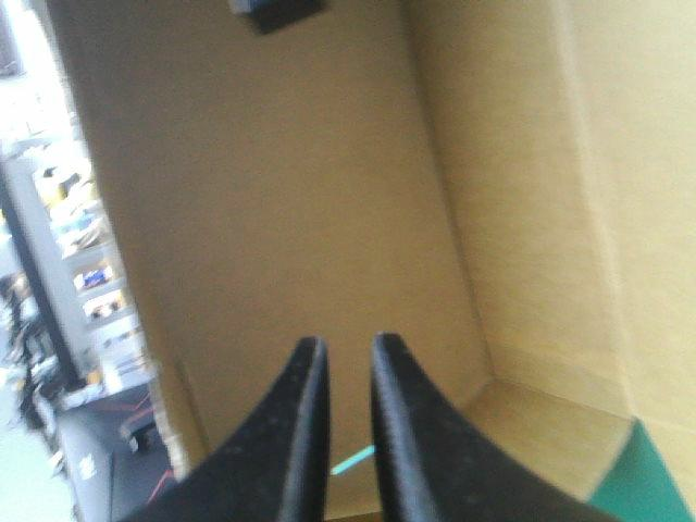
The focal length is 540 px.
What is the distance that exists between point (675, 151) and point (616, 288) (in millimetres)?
63

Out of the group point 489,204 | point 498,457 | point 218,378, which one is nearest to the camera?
point 498,457

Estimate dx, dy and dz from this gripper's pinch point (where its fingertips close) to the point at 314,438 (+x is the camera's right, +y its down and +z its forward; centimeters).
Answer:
(-0.6, 0.1, -3.3)

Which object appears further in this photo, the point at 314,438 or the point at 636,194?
the point at 636,194

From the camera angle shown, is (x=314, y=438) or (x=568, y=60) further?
(x=568, y=60)

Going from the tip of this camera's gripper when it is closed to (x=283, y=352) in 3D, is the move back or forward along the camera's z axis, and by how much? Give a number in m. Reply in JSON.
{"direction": "forward", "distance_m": 0.095}

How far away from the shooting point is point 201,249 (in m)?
0.20

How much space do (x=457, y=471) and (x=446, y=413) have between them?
1.6 cm

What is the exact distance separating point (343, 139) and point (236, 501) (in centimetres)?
18.9

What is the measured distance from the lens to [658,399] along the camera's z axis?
0.23 metres

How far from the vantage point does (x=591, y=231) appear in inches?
9.00

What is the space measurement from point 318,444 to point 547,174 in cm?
18.5

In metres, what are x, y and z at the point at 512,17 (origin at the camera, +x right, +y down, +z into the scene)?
(0.072, -0.092, 0.230)

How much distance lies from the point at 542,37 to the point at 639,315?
12.1 cm

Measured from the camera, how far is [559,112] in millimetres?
225

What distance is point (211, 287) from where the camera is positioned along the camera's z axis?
0.20m

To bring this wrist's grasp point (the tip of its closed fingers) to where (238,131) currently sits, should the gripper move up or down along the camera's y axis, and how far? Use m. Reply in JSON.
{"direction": "up", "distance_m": 0.071}

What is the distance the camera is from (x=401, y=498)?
0.236ft

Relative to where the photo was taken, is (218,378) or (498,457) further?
(218,378)

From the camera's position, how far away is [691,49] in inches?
7.03

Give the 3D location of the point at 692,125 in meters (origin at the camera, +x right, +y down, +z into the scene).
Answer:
(0.119, -0.037, 0.185)

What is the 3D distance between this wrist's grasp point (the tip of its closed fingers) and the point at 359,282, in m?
0.12

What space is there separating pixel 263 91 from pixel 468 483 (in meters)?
0.18

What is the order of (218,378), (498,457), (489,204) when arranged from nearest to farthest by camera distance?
1. (498,457)
2. (218,378)
3. (489,204)

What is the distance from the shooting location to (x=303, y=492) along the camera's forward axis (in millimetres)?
67

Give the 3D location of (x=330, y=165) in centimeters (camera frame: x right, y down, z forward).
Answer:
(-0.6, -3.0, 23.2)

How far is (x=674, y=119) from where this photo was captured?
189mm
